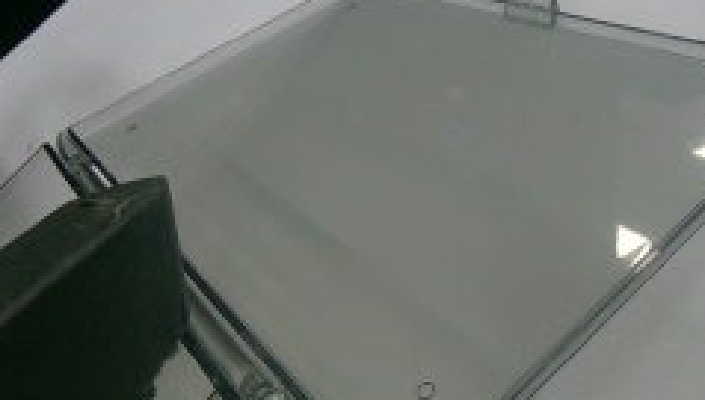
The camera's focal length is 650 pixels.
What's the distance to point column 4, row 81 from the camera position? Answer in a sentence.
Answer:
From where the picture was taken, point column 4, row 81 is about 0.430m away.
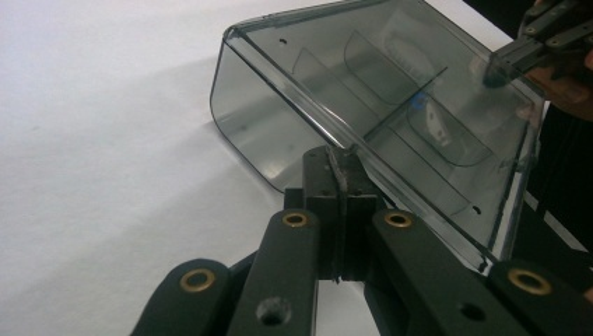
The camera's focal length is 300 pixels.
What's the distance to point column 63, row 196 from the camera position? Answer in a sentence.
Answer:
From where the picture was taken, point column 63, row 196 is about 0.104m away.
